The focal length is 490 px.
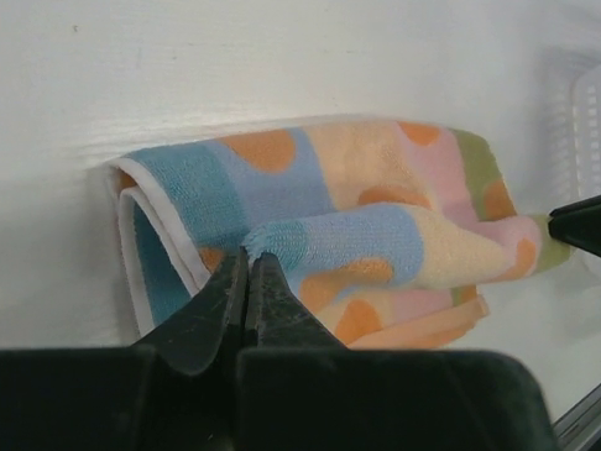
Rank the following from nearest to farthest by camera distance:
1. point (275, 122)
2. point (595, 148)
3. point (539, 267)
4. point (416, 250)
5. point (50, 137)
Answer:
point (50, 137) → point (416, 250) → point (275, 122) → point (539, 267) → point (595, 148)

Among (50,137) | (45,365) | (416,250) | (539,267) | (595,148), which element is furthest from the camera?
(595,148)

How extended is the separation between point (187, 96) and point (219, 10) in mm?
50

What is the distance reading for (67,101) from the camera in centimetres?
19.0

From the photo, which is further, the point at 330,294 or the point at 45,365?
the point at 330,294

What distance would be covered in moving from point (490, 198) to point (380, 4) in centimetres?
14.3

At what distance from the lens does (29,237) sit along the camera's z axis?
0.18 m

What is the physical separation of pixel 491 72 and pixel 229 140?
264mm

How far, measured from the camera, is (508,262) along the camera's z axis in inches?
10.21

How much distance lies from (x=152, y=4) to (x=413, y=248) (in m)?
0.16

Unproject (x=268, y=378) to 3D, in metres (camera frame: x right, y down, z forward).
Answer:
(-0.002, 0.010, 0.033)

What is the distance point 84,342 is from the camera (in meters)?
0.19

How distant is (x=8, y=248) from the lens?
0.579ft

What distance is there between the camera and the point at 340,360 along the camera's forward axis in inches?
1.35

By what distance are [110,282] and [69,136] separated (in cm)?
6.3

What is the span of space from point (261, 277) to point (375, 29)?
0.24m

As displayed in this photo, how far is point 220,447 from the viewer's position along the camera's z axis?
0.07 meters

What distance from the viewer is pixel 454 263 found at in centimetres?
22.8

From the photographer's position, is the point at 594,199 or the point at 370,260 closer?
the point at 370,260

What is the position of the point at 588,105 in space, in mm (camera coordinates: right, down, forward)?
(269, -113, 463)

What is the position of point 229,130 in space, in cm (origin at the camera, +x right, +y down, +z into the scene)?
(-3.5, -4.7, 23.7)

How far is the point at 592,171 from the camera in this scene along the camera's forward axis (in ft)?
1.52

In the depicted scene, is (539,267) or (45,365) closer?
(45,365)
